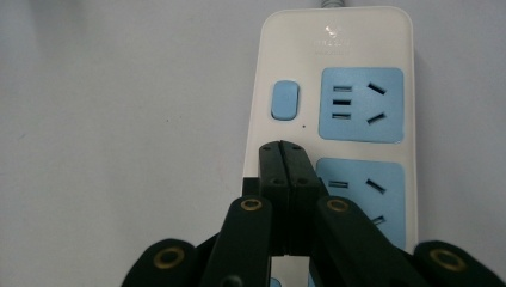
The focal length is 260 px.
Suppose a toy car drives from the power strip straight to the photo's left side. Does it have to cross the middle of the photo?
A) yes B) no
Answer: A
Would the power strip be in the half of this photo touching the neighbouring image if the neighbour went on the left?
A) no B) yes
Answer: A
